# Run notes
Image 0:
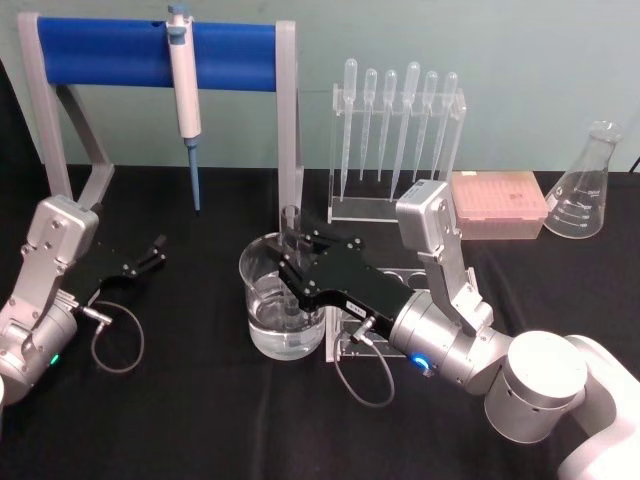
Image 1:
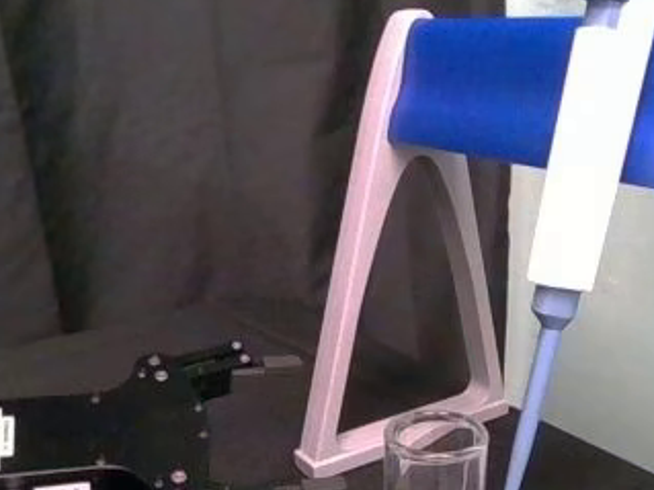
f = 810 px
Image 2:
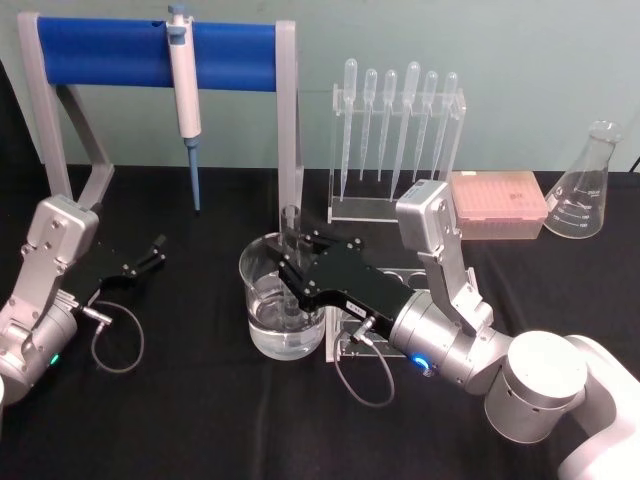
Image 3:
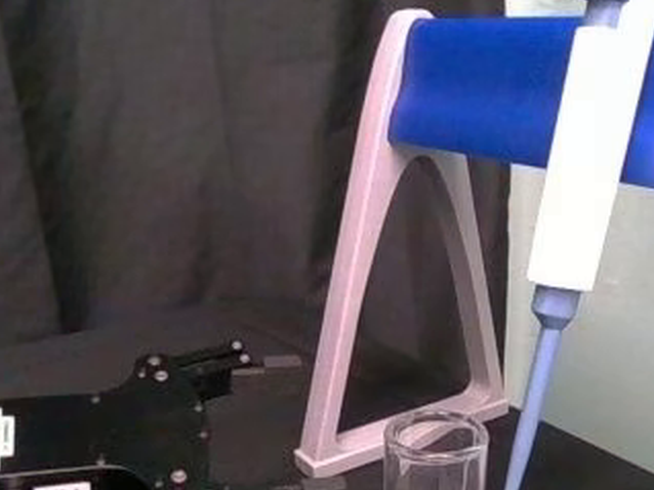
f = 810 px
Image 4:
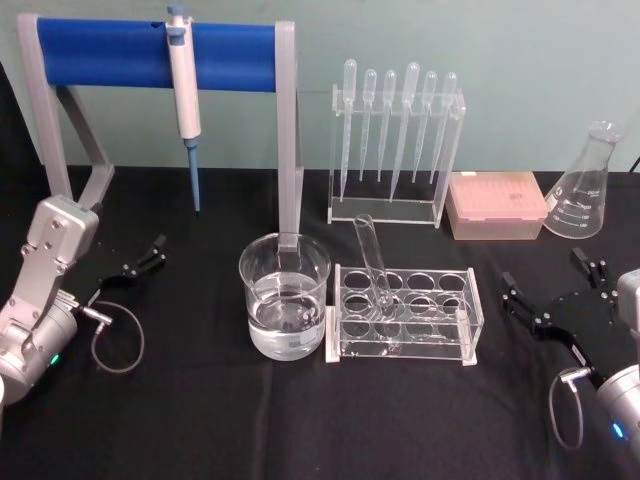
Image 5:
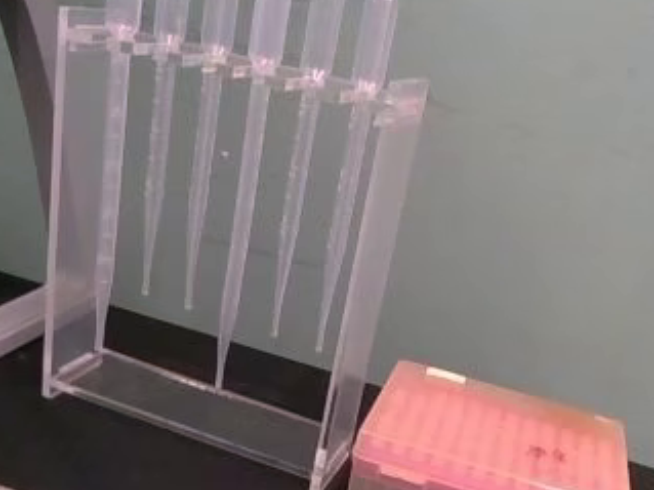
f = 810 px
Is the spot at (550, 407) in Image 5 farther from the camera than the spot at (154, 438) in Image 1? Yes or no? yes
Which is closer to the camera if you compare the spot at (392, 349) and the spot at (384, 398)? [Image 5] the spot at (384, 398)
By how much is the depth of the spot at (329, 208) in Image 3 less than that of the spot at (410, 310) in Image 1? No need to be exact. 5 inches
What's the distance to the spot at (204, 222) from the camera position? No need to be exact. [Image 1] 31 inches
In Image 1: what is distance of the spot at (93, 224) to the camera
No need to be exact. 29 inches
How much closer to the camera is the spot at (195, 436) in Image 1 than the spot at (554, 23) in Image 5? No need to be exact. 14 inches
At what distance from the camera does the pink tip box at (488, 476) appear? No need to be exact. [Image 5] 12 inches
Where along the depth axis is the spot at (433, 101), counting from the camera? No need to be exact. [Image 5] 29 inches
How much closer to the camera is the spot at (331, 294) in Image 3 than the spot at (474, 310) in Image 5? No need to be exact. 11 inches
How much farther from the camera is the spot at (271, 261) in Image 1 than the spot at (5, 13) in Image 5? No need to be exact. 16 inches
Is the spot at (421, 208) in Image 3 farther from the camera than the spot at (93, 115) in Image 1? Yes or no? yes
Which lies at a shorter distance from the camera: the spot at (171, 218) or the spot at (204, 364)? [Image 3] the spot at (204, 364)
